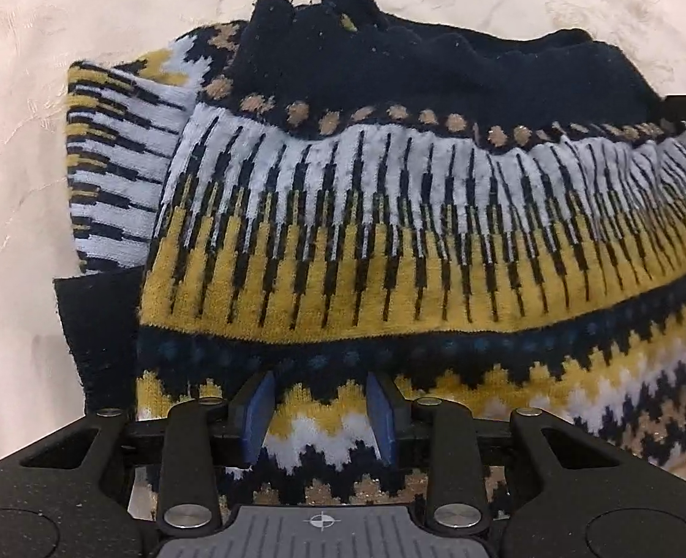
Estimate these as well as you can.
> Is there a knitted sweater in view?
Yes
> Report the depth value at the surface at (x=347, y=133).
Approx. 20 cm
